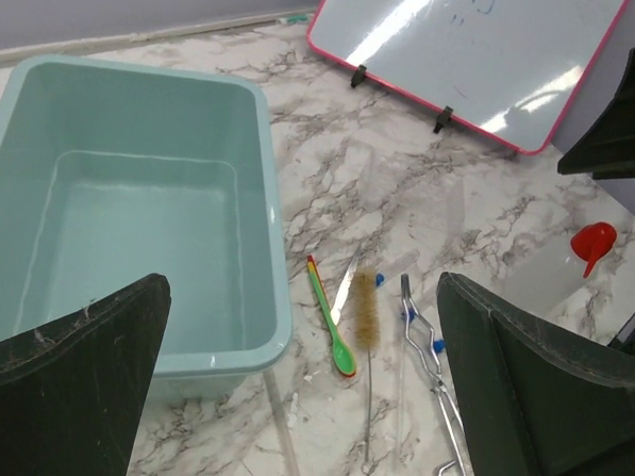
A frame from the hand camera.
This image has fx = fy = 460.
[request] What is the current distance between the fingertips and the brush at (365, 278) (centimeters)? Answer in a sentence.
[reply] Measured from the fingertips, the brush at (365, 278) is 35.8 cm away.
